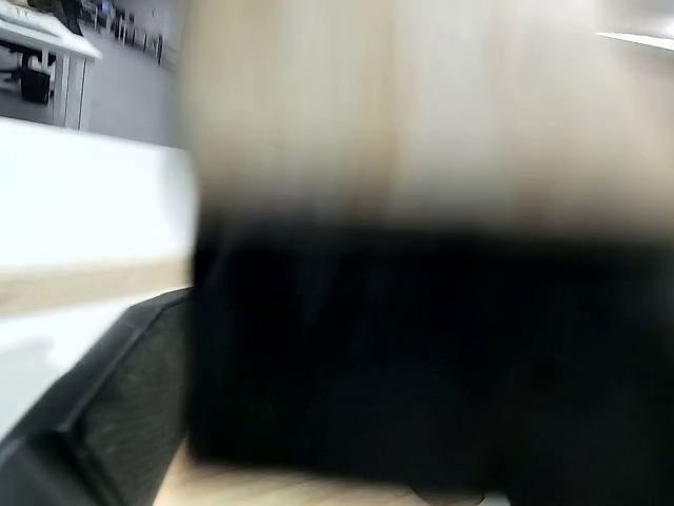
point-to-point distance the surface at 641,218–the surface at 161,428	115 millimetres
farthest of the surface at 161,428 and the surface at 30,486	The surface at 161,428
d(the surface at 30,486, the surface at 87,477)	8 millimetres
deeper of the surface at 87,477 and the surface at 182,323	The surface at 182,323
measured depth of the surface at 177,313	72 millimetres
